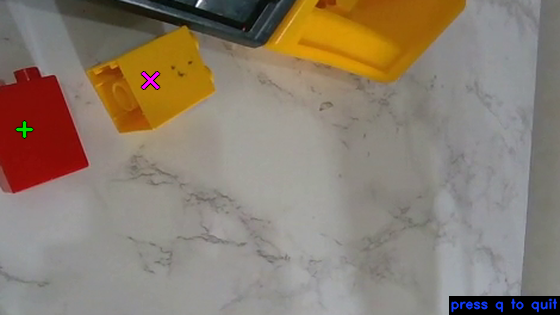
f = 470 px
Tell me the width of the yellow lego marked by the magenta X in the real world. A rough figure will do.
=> 3 cm
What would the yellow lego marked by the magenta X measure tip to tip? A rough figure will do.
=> 5 cm
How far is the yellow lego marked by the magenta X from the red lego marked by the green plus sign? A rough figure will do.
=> 5 cm
